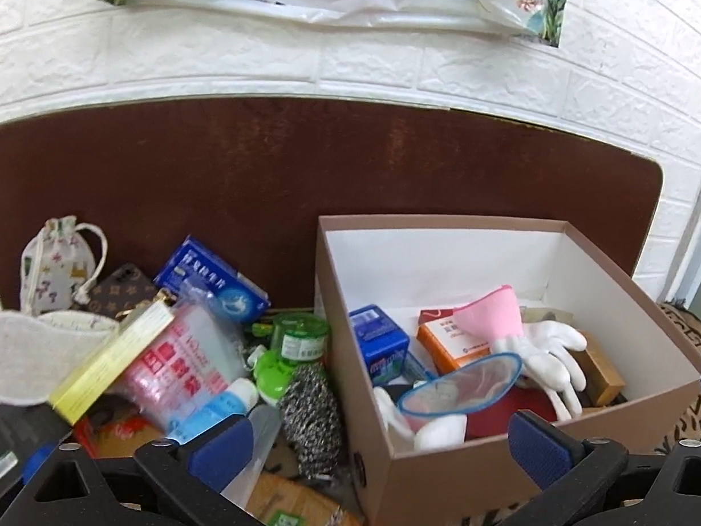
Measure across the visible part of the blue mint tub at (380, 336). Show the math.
Real size ~ 7.3 cm
Opposite edges: (370, 304), (396, 377)
Apparent size = sqrt((396 - 370)**2 + (377 - 304)**2) = 77 px
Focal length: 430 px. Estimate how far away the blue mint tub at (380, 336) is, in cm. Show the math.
Depth = focal length * real size / apparent size = 430 * 7.3 / 77 = 40.8 cm
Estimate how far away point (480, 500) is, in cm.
28.2
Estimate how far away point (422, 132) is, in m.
0.395
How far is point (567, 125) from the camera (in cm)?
47.3
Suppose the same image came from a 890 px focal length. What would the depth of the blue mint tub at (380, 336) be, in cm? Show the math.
Depth = focal length * real size / apparent size = 890 * 7.3 / 77 = 84.4 cm
